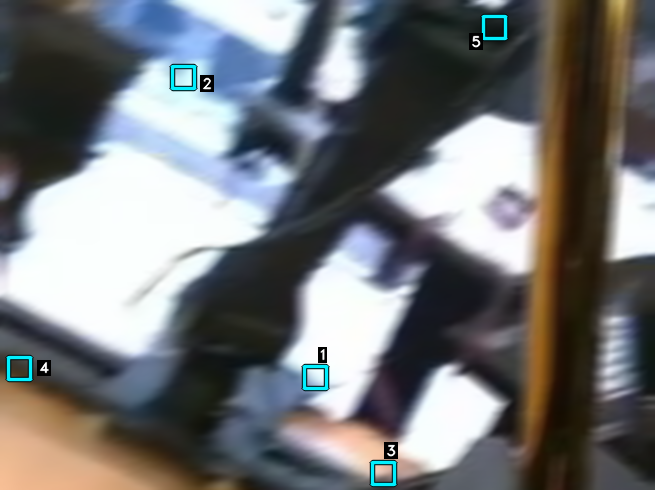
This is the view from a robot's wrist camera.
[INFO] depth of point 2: 3.58 m
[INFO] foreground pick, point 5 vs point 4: point 5
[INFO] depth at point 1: 0.94 m
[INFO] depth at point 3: 0.82 m
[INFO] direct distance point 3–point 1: 0.15 m
